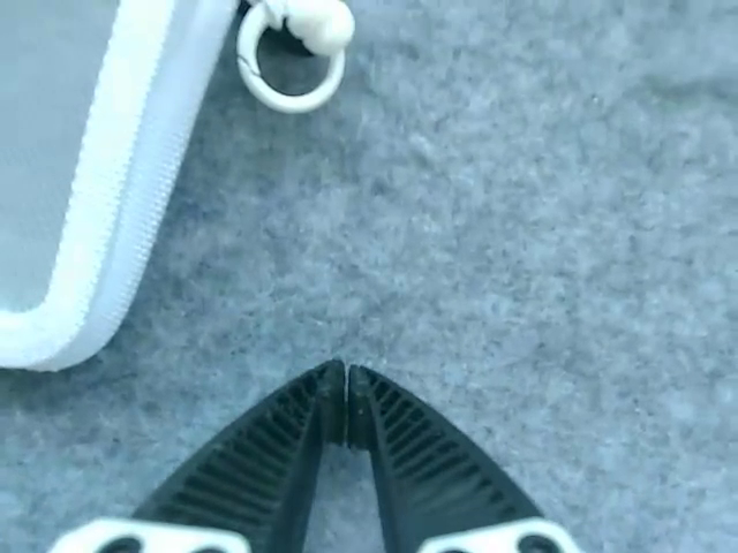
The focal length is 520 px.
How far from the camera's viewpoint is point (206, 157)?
132 millimetres

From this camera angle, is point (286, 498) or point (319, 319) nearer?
point (286, 498)

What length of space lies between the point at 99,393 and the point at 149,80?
2.98 inches

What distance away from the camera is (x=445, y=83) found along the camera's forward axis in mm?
133

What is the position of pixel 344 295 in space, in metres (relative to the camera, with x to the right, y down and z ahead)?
(-0.009, 0.005, 0.129)

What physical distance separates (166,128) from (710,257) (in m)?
0.129

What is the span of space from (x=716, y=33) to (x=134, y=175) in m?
0.146

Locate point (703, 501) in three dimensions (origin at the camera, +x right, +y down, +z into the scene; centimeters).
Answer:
(7.7, 5.4, 12.4)

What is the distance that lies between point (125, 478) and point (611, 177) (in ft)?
0.460

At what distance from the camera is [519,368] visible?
4.99 inches

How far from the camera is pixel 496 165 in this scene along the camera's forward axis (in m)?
0.131

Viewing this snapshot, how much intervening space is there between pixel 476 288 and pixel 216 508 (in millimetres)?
76

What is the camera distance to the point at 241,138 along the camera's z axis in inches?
5.20

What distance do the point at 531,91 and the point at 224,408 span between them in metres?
0.110

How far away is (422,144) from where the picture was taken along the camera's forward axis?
5.19 inches

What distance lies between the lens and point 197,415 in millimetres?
126

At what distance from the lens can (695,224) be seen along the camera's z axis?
130 millimetres

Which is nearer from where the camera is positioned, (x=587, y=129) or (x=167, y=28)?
(x=167, y=28)

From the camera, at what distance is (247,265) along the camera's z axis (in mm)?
129

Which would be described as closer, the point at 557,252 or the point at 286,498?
the point at 286,498

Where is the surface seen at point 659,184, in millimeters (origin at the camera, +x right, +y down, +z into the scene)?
(69, -23, 131)
